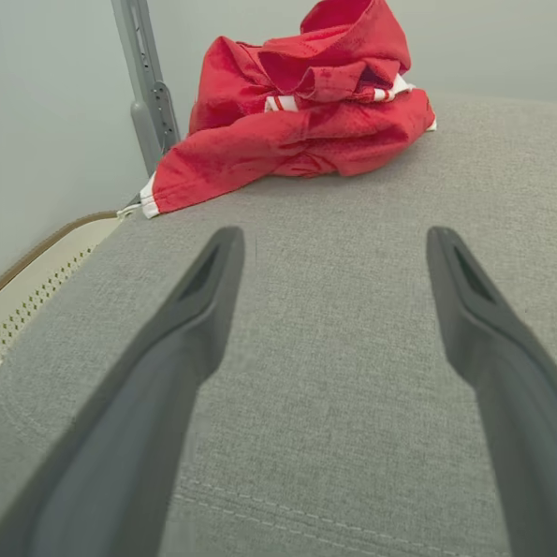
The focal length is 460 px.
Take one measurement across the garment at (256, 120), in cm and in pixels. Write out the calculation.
True size ≈ 22.3 cm
Endpoints: (160, 162), (409, 55)
Size in pixels = sqrt((409 - 160)^2 + (162 - 55)^2) = 271 px
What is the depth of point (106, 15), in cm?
75.7
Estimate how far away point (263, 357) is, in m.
0.254
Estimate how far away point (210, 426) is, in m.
0.232
